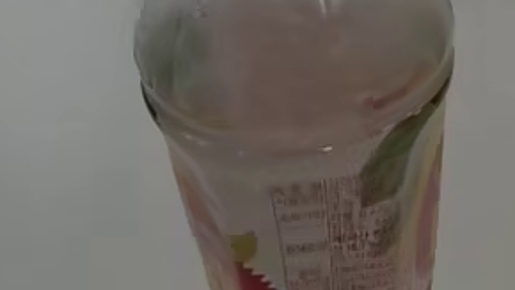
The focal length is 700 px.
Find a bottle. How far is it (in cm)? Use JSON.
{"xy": [295, 61], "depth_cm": 12.2}
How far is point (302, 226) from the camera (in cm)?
14.5
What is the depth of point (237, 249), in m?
0.15
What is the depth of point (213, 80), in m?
0.12
